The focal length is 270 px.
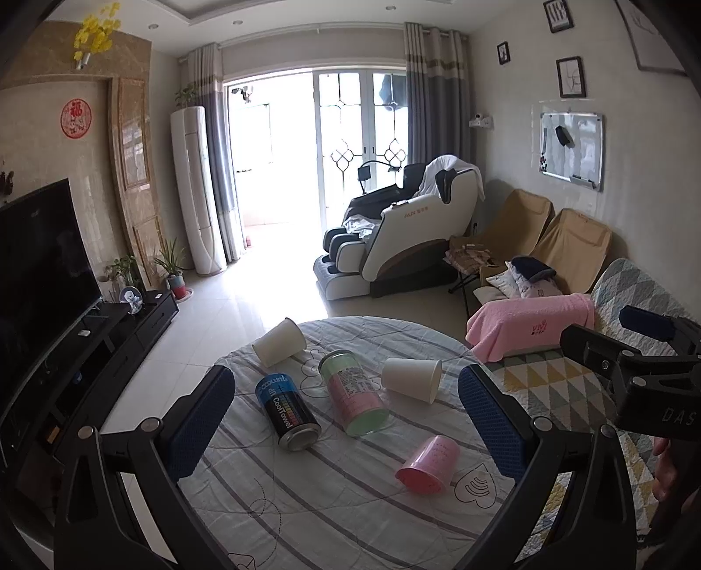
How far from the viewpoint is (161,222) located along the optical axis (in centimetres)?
202.2

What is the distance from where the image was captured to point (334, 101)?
236.5cm

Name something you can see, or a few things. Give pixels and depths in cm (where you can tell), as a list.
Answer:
- pink cup (426,465): 25.3 cm
- TV (39,272)
- white paper cup (411,379): 39.0 cm
- massage chair (394,233): 176.3 cm
- pink-green can (353,397): 35.5 cm
- striped cloth (306,504): 26.0 cm

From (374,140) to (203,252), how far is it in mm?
2131

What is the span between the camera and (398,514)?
24.2cm

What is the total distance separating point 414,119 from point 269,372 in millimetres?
2597

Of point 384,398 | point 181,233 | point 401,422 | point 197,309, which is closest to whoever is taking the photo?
point 401,422

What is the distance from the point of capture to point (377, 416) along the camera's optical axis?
348 millimetres

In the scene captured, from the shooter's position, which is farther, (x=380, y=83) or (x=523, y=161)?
(x=380, y=83)

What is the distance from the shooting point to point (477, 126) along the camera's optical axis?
2121mm

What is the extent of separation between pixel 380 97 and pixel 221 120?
66.71 inches

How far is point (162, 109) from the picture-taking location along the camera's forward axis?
171.9 cm

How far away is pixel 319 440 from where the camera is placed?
0.353m

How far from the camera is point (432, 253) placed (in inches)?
77.84

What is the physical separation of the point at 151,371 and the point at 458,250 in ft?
7.521

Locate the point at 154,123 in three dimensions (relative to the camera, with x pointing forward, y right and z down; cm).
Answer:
(168.7, -176.0, -153.1)

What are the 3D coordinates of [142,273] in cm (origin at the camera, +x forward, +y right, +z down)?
(177.5, -167.1, -12.7)

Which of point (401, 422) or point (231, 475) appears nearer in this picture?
point (231, 475)
